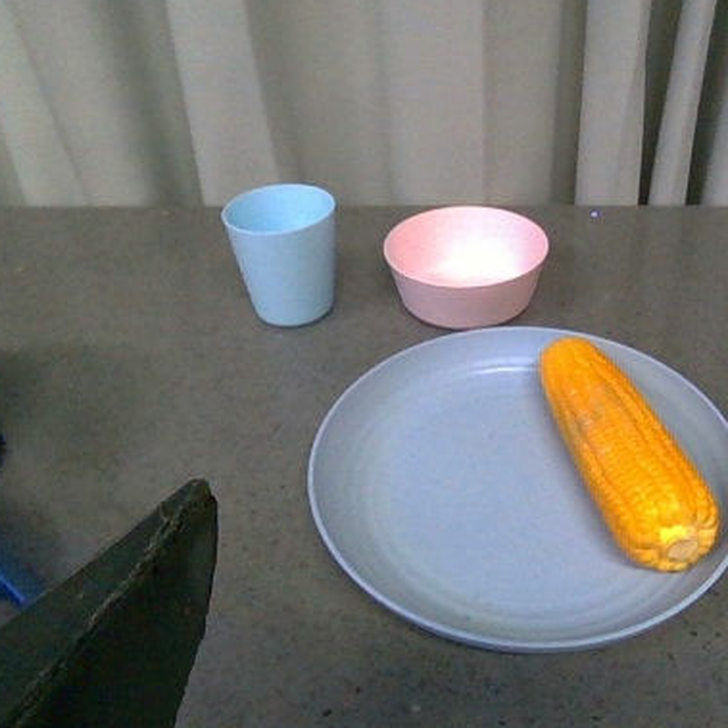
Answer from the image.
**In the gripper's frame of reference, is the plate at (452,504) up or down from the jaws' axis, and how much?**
It's 21.1 cm down in the gripper's frame.

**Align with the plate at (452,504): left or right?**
I'd say left.

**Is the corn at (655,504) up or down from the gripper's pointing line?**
Move the gripper down.

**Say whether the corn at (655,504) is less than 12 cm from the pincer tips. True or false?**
False

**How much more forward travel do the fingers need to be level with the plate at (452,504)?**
22.4 cm ahead.

